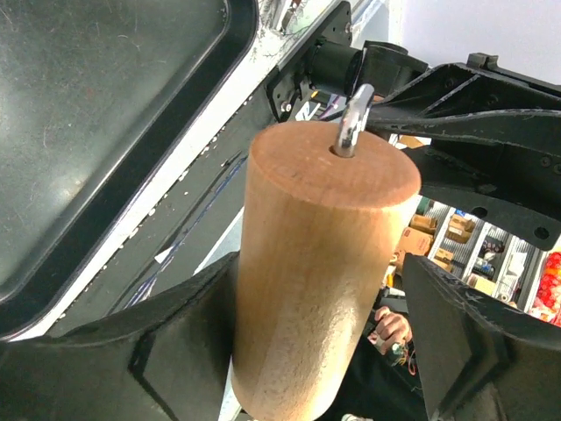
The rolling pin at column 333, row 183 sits 73 mm from the gripper's fingertips.
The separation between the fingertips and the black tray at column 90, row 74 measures 234 mm.
